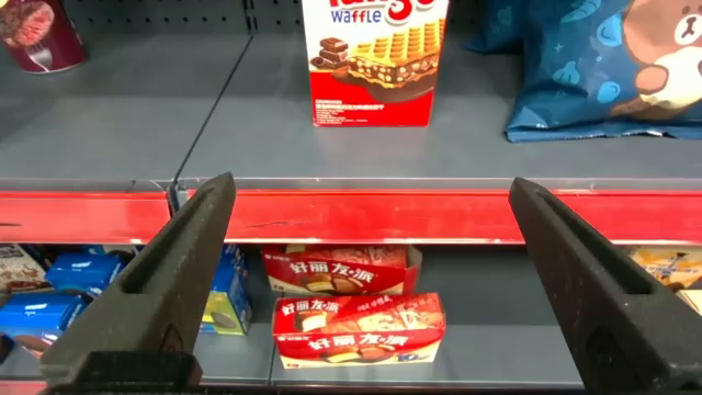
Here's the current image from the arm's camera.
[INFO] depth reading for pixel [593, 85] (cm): 26
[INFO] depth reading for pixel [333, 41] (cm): 27
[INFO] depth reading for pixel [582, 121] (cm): 28
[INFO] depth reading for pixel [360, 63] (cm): 28
